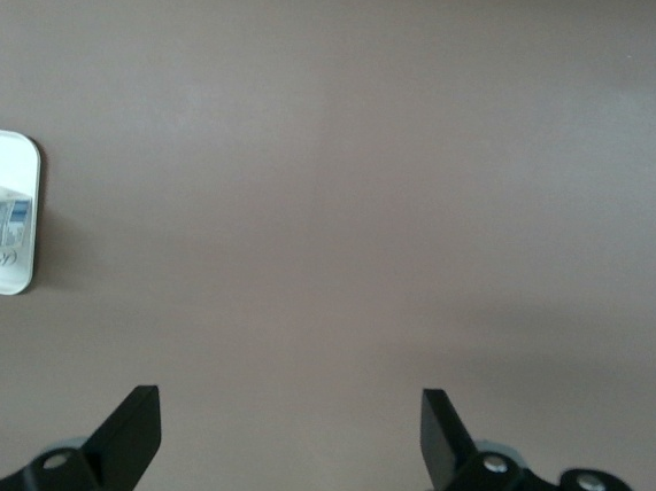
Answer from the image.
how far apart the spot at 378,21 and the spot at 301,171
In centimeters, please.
Approximately 20.5 cm.
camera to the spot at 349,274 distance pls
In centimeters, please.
It's about 58.5 cm away.
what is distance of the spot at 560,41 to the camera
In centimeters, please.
I'd say 52.6 cm.
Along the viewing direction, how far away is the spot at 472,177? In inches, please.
Estimated at 21.9 in.
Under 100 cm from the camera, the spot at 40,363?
yes
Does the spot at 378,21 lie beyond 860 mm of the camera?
no
